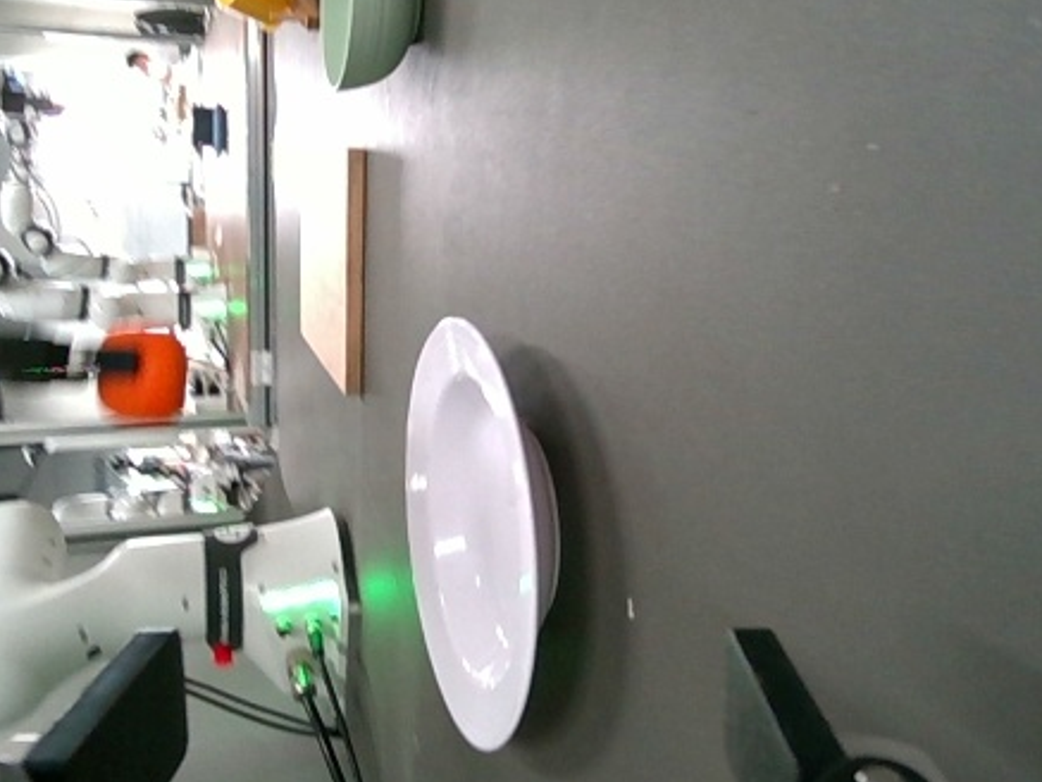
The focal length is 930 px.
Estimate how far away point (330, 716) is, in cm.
99.4
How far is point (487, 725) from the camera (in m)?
0.451
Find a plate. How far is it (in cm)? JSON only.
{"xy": [482, 528], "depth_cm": 51.4}
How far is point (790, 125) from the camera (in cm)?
27.7
